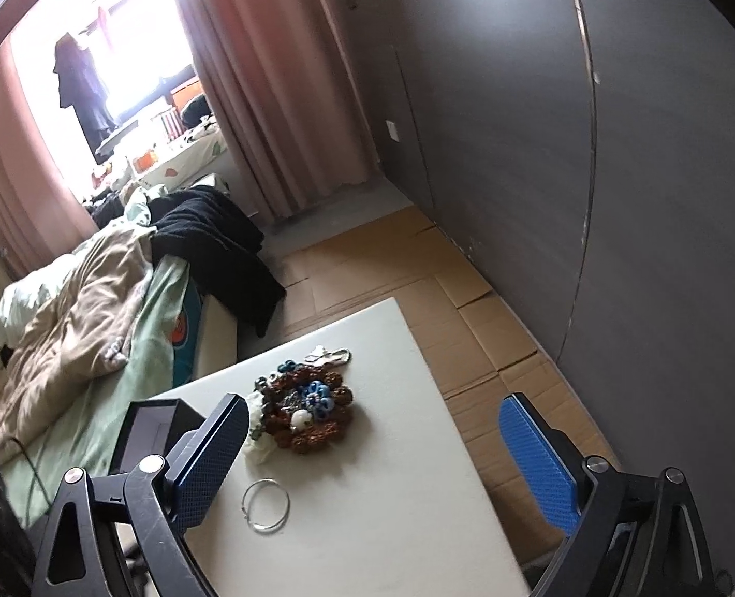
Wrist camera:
Operator: Depth to the spot at pixel column 555, row 203, please. Measure in cm.
Robot: It's 48.1 cm away.
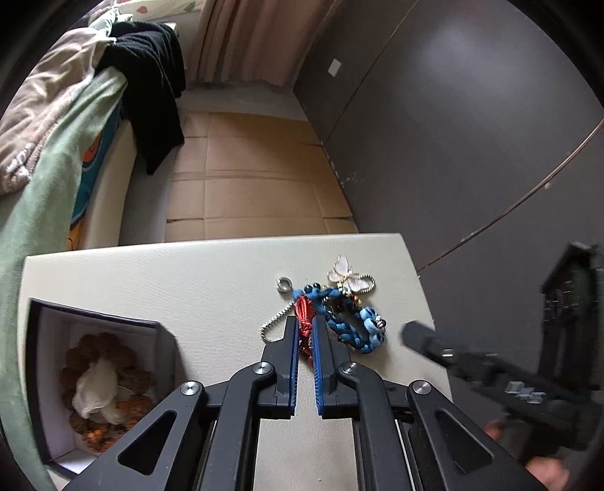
Operator: Depth to the spot at pixel column 258, row 314, please. Measure in cm.
Robot: It's 17.9 cm away.
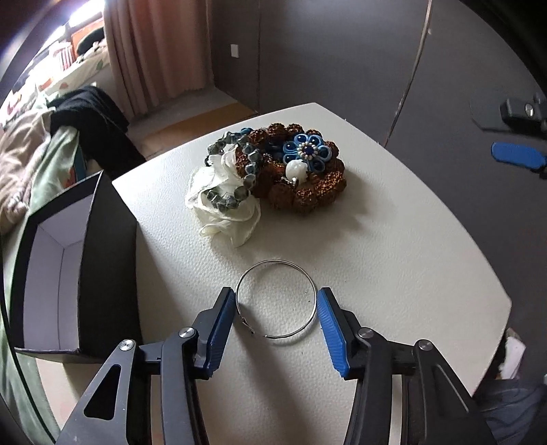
Operator: Depth to the spot at pixel column 102, row 289, please. Measure in cm.
Robot: It's 7.8 cm away.
